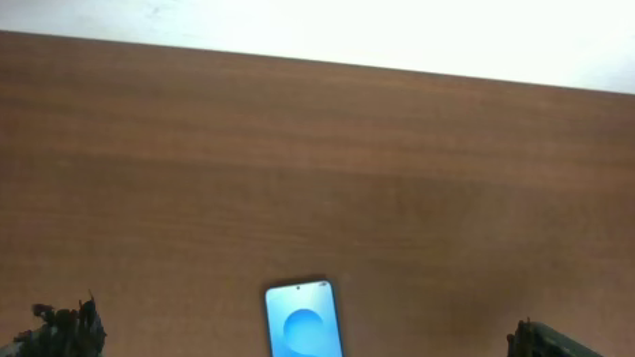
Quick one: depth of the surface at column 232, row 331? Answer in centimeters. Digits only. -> 45.9
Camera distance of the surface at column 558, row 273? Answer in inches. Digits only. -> 20.9
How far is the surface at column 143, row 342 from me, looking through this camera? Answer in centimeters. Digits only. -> 44.4
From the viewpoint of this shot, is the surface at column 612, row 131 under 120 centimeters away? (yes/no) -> yes
